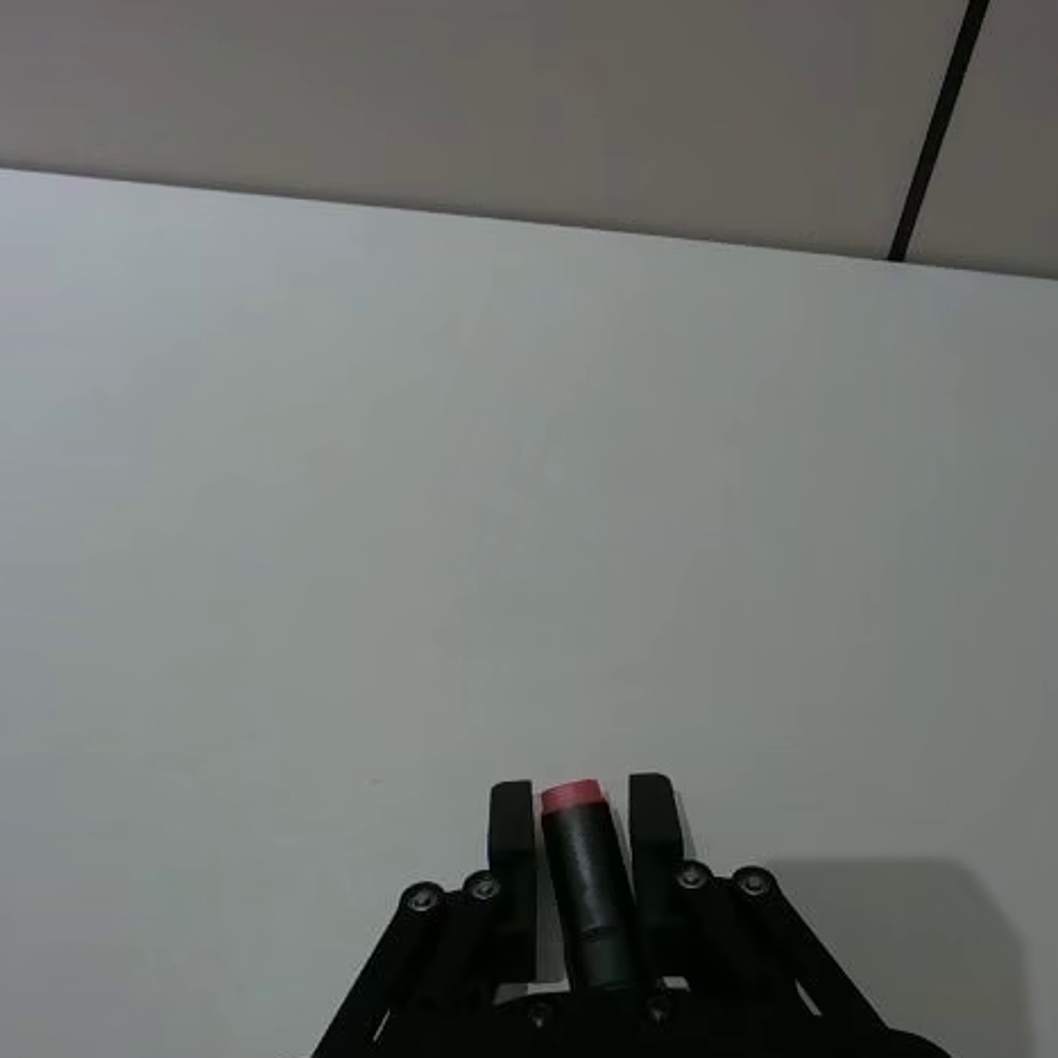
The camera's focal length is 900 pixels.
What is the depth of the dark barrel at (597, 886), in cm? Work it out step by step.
Actual size ≈ 1.2 cm
Endpoints: (555, 894), (626, 881)
Apparent size = √((626 − 555)² + (894 − 881)²) = 72 px
Distance from the camera = focal length × actual size ÷ apparent size = 900 × 1.2 ÷ 72 = 15.0 cm
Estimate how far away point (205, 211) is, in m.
0.284
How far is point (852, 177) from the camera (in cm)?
25.0
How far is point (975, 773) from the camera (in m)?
0.189
